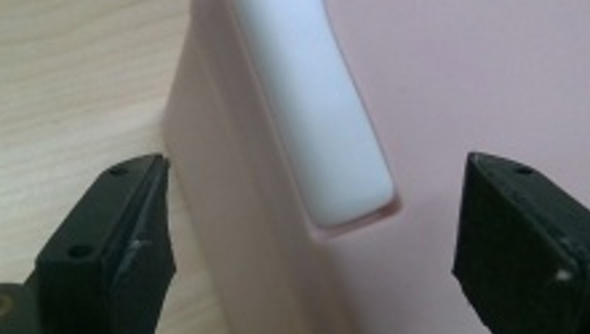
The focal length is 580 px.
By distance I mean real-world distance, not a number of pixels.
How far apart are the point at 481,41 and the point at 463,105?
0.059 feet

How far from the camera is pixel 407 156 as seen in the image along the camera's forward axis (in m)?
0.14

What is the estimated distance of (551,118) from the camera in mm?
153

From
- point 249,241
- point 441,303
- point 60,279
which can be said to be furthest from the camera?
point 249,241

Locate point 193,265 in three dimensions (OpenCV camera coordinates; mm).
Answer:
(-46, 45, 260)

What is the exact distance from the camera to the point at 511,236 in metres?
0.09

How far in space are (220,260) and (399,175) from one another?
121mm

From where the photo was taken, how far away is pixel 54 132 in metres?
0.25

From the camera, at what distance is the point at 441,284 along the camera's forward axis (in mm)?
122

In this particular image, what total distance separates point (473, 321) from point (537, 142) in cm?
5.3

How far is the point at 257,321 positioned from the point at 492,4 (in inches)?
5.11

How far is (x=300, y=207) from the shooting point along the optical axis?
5.12 inches

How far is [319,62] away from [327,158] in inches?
0.85

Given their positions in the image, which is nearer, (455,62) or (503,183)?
(503,183)

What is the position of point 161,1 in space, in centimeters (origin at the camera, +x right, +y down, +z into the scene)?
(-6.6, -8.1, 28.0)

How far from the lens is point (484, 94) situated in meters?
0.15

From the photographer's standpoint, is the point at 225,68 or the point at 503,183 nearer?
the point at 503,183

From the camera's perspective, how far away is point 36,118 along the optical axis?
0.25 metres

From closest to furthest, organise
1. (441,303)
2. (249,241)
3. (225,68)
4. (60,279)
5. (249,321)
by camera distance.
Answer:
(60,279) < (441,303) < (225,68) < (249,241) < (249,321)

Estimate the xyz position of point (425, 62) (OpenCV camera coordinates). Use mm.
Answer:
(31, -25, 141)

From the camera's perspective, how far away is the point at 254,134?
5.55 inches

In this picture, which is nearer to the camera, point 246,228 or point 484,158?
point 484,158

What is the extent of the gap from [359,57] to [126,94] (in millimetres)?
161
